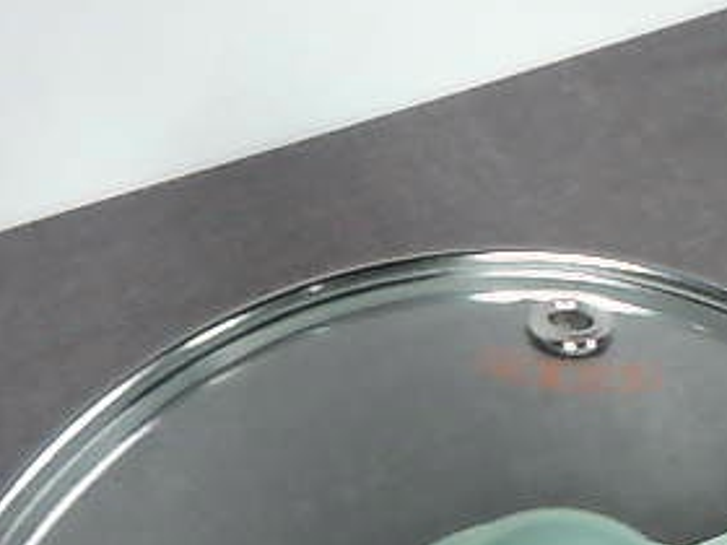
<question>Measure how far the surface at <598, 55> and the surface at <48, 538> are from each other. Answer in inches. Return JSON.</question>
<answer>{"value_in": 21.2}</answer>
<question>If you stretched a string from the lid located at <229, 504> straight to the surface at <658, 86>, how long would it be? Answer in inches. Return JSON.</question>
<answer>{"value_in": 20.0}</answer>
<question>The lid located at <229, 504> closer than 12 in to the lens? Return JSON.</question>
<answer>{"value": true}</answer>
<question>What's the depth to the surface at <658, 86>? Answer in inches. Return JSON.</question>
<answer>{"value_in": 24.9}</answer>
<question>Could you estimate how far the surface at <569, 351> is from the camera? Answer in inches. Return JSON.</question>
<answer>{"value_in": 7.3}</answer>
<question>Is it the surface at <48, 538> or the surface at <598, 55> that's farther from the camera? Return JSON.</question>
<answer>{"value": "surface at <598, 55>"}</answer>
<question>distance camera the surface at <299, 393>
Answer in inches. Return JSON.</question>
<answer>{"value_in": 7.1}</answer>
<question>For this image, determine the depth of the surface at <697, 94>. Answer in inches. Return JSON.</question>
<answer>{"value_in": 24.6}</answer>
